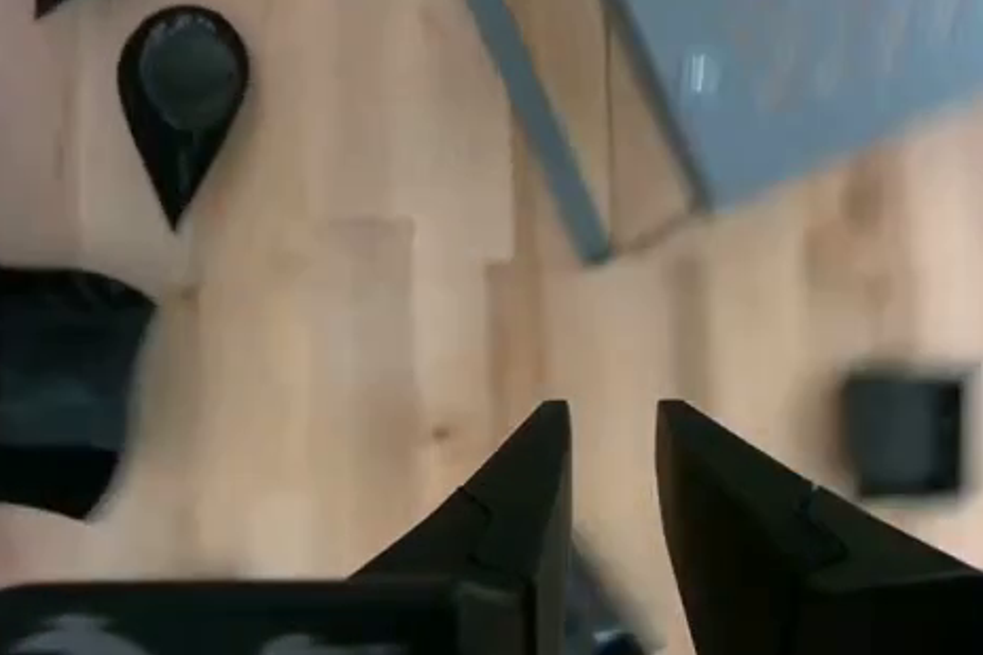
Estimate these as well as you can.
finger-to-glossy black teardrop dish seen at [187, 60] gap: 269 mm
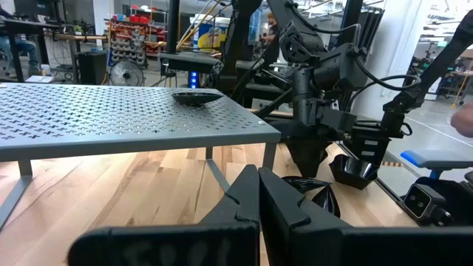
finger-to-perforated grey metal stand seen at [64, 121] gap: 222 mm
